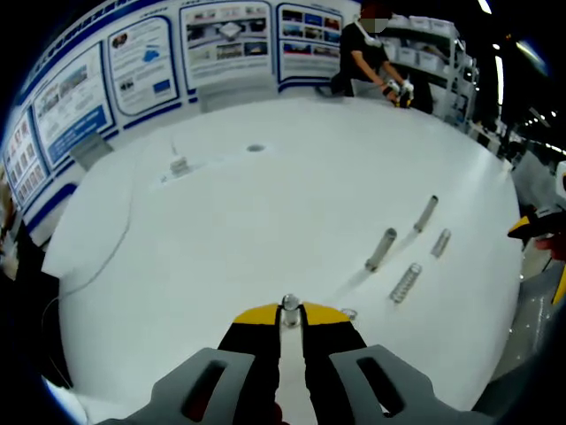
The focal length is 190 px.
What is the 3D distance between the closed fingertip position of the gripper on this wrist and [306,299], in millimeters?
59

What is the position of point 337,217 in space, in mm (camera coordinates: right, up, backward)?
(68, -1, -244)

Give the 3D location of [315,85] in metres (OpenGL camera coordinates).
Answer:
(0.376, 1.693, -1.976)

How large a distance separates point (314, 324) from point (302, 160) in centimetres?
31.8

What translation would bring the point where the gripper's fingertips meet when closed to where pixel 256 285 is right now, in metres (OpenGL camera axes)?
(-0.034, -0.011, -0.064)

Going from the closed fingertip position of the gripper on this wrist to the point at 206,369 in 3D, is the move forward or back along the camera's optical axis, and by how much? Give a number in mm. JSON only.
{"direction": "back", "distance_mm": 68}

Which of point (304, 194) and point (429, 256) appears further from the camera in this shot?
point (304, 194)

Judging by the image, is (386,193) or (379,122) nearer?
(386,193)

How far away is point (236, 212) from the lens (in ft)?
0.837

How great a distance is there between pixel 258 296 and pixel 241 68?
213.4 centimetres

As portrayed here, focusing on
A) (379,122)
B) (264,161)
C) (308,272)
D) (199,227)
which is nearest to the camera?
(308,272)

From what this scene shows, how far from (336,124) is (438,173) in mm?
342

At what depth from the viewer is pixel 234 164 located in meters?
0.351

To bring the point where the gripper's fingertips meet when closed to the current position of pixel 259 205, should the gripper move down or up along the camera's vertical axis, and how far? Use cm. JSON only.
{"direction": "up", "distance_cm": 7.4}

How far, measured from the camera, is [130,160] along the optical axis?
43.7 centimetres

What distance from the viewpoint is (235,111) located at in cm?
71.4

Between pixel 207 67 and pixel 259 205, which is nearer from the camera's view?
pixel 259 205

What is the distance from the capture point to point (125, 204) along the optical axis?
0.277 m

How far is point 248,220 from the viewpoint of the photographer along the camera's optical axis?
0.244 m

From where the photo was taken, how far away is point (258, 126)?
52.0cm

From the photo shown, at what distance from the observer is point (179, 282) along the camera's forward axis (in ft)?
0.583

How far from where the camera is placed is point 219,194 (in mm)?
284

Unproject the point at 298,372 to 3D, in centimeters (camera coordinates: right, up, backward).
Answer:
(1.0, -13.0, -11.8)

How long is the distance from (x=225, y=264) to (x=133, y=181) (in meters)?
0.366

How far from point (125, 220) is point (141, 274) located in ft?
0.468

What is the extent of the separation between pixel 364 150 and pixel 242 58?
189.6 cm

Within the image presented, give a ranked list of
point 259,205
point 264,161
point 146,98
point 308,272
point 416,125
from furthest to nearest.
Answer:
1. point 146,98
2. point 416,125
3. point 264,161
4. point 259,205
5. point 308,272
